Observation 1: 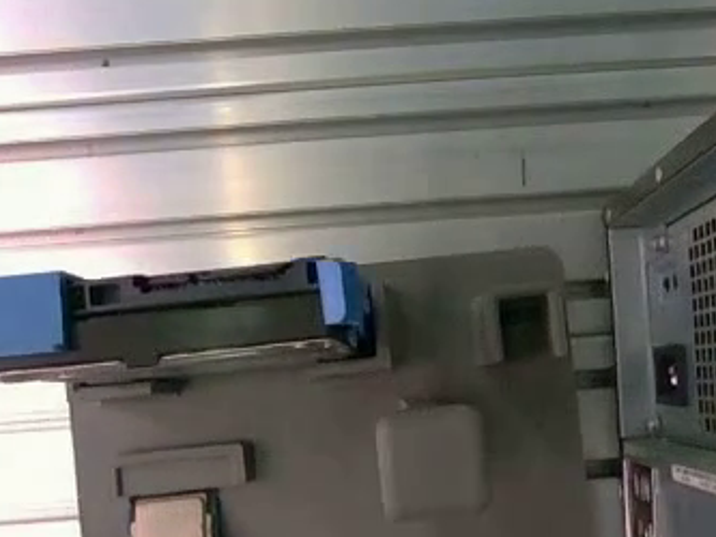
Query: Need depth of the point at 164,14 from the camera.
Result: The range from the camera to the point at 164,14 is 40.1 centimeters.
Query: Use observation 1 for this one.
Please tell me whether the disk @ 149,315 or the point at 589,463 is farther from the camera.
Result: From the camera's viewpoint, the farther of the disk @ 149,315 and the point at 589,463 is the point at 589,463.
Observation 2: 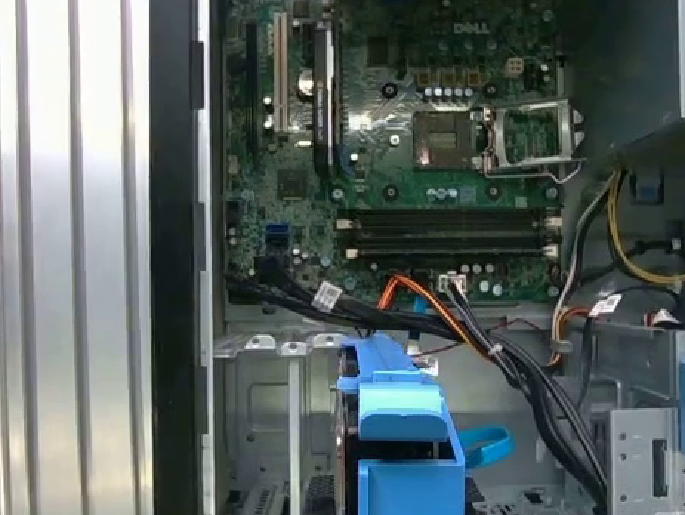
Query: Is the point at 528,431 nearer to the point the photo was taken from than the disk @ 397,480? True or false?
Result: false
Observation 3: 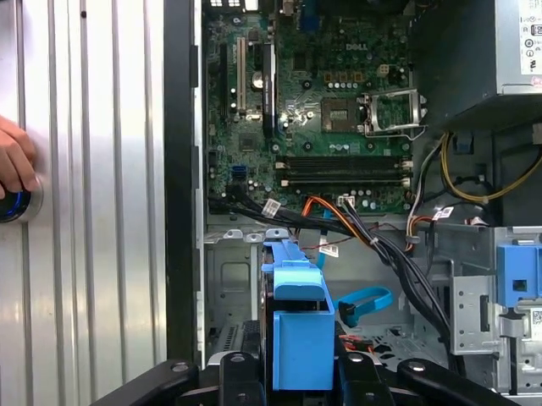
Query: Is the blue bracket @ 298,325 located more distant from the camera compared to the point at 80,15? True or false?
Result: false
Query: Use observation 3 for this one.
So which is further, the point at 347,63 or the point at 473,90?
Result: Between the point at 347,63 and the point at 473,90, the more distant from the lens is the point at 347,63.
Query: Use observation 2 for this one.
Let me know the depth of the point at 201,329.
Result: In camera coordinates, the point at 201,329 has a depth of 27.4 centimeters.
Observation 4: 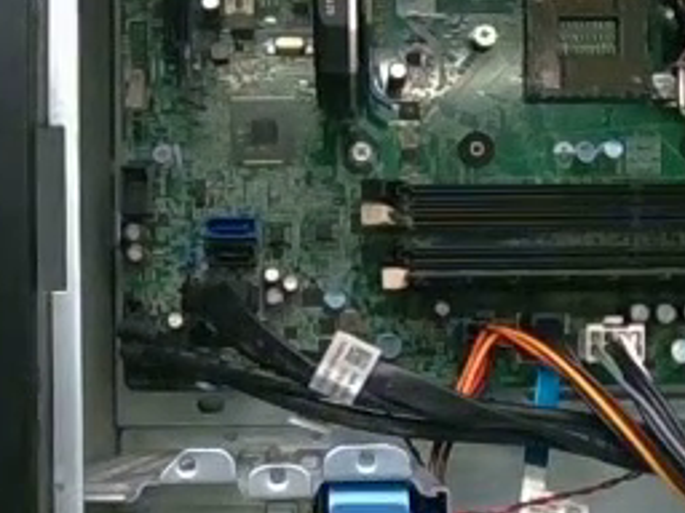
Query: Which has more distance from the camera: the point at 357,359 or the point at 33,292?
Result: Of the two, the point at 33,292 and the point at 357,359, the farther is the point at 357,359.
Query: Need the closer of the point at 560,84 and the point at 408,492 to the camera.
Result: Comparing how far the point at 560,84 and the point at 408,492 are from the camera, the nearer is the point at 408,492.
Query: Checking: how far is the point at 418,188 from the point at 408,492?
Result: The straight-line distance between the point at 418,188 and the point at 408,492 is 15.5 centimeters.
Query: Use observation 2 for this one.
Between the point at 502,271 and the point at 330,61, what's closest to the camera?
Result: Looking at the point at 502,271 and the point at 330,61, the camera sits closer to the point at 330,61.
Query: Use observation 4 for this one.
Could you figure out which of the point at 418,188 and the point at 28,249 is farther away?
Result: Between the point at 418,188 and the point at 28,249, the greater distance from the camera belongs to the point at 418,188.
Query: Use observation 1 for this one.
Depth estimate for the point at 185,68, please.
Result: The range from the camera to the point at 185,68 is 39.8 centimeters.
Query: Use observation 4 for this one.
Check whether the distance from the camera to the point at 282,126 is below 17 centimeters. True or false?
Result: false
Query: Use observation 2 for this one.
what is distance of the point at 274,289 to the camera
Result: Looking through the camera, the point at 274,289 is about 38.0 centimeters away.
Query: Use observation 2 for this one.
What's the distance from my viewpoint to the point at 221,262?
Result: From the look of it, the point at 221,262 is 40.1 centimeters from the camera.
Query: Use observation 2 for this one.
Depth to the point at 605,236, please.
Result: The depth at the point at 605,236 is 43.6 centimeters.
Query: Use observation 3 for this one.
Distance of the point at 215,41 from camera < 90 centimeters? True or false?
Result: true
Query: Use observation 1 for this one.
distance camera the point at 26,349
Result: Measured from the camera, the point at 26,349 is 22.1 centimeters away.
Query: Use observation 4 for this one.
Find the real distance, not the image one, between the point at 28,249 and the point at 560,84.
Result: The straight-line distance between the point at 28,249 and the point at 560,84 is 21.7 centimeters.
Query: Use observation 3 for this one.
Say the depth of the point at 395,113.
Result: The distance from the camera to the point at 395,113 is 40.2 centimeters.
